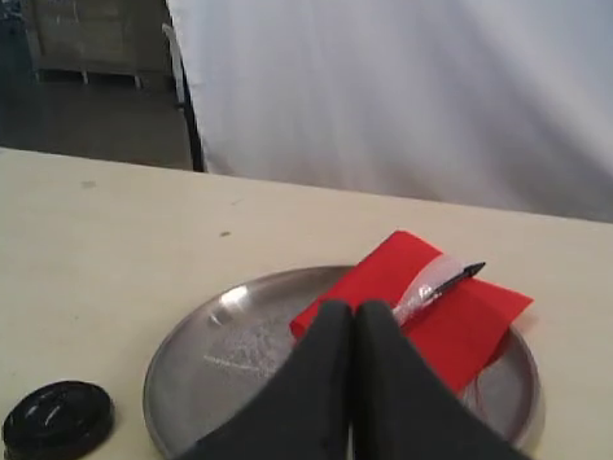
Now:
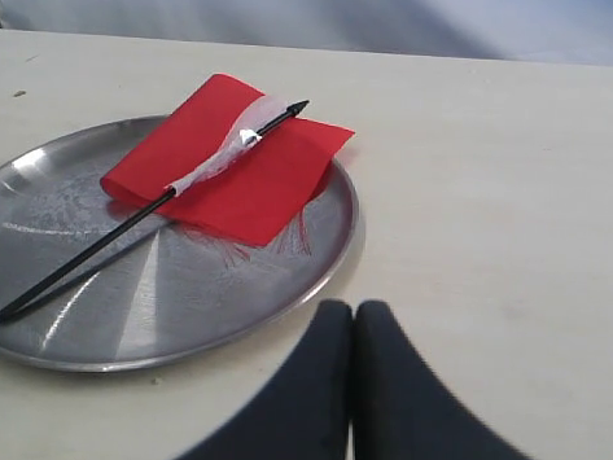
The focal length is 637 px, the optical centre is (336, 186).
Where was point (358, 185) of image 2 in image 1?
[536, 356]
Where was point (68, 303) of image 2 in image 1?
hidden
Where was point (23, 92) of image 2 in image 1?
[228, 233]
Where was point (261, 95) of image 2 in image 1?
[439, 253]
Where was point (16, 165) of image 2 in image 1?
[223, 299]
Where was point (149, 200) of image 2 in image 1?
hidden
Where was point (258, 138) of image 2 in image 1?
[436, 295]
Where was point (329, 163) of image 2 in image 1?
[507, 330]
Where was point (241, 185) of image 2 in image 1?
[418, 342]
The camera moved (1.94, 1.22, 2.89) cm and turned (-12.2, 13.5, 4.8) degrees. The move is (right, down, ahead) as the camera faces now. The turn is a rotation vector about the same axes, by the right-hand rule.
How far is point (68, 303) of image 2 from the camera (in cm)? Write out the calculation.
In image 1: hidden, so can't triangulate
Depth by eye ≈ 36.5 cm
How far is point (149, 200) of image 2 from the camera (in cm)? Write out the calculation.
In image 1: hidden, so can't triangulate
Depth by eye ≈ 43.0 cm
